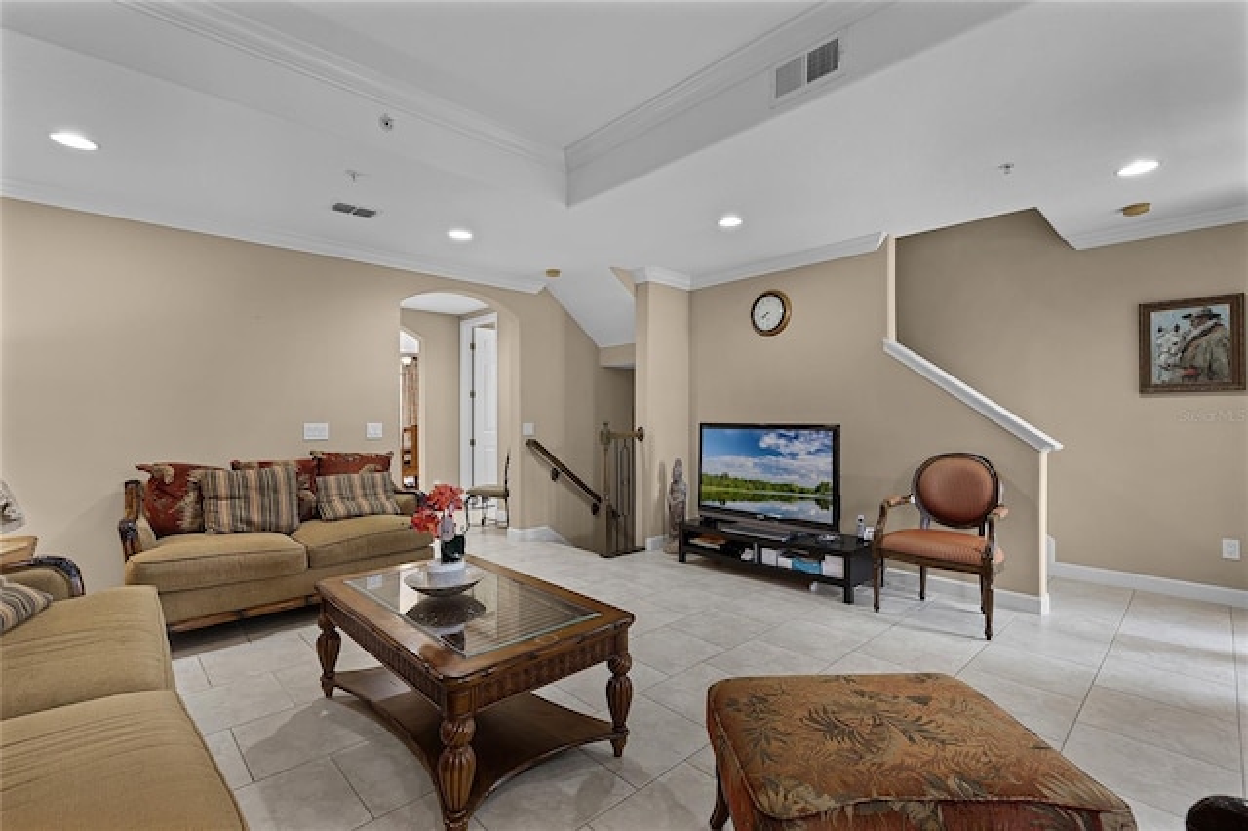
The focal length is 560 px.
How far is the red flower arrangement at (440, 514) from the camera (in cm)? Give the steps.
Edges: (447, 482), (433, 537)
Actual size: about 22.6 cm
Size in pixels = sqrt((447 - 433)^2 + (537 - 482)^2) = 57 px
Distance = focal length * actual size / size in pixels = 560 * 22.6 / 57 = 222.0 cm
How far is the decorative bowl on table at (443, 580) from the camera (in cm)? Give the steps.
Edges: (404, 581), (483, 576)
Actual size: about 31.7 cm
Size in pixels = sqrt((483 - 404)^2 + (581 - 576)^2) = 79 px
Distance = focal length * actual size / size in pixels = 560 * 31.7 / 79 = 224.7 cm
